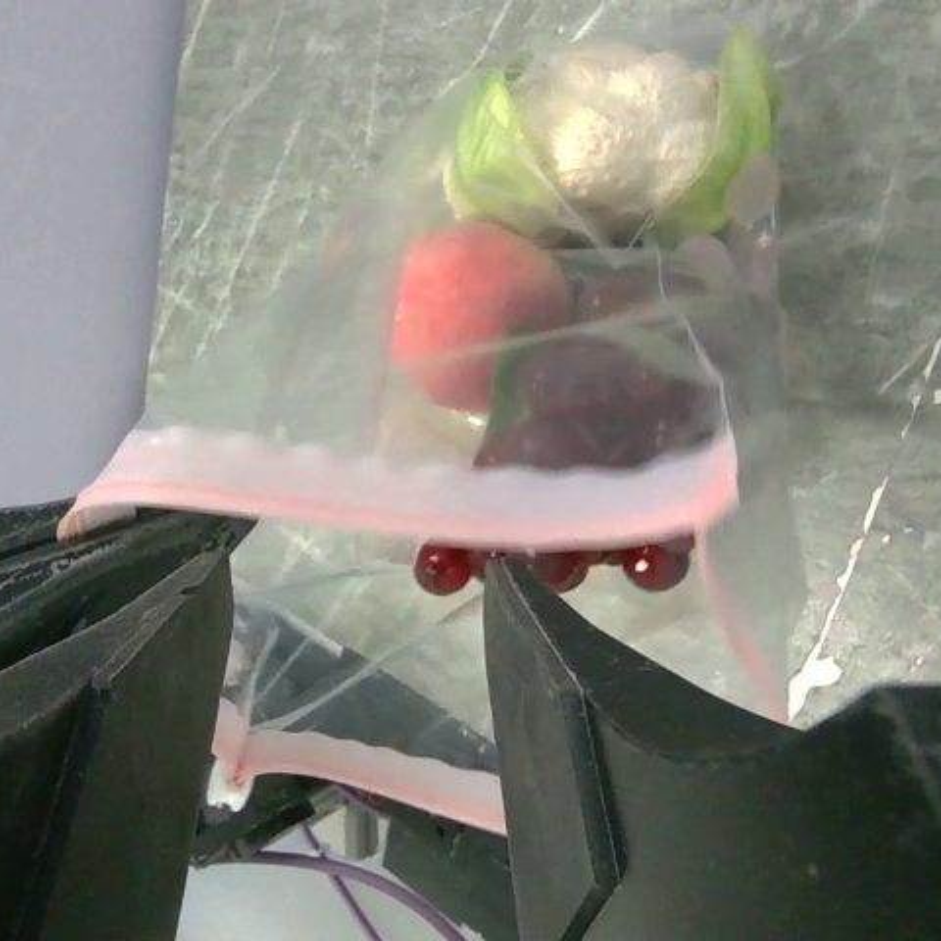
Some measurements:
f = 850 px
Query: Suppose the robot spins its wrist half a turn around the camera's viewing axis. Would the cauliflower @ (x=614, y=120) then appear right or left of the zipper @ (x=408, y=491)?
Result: Left
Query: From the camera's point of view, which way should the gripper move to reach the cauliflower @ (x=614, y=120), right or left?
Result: Right
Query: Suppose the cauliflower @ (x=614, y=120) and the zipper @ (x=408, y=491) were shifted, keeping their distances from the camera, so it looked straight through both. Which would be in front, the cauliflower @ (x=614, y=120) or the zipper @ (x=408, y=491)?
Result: The zipper
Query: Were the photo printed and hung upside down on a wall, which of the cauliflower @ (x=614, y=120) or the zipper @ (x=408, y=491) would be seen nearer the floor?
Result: The cauliflower
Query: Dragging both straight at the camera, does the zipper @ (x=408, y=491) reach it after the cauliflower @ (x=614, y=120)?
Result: No
